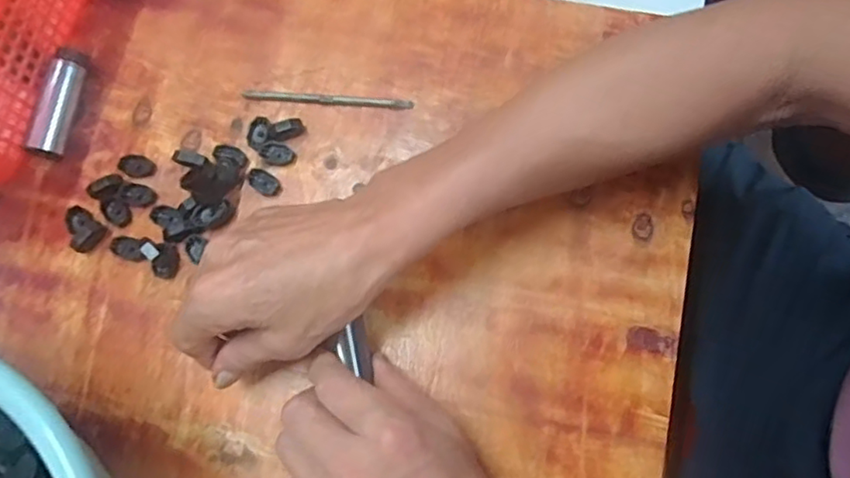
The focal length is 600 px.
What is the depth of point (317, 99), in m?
0.41
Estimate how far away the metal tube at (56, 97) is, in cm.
40.6
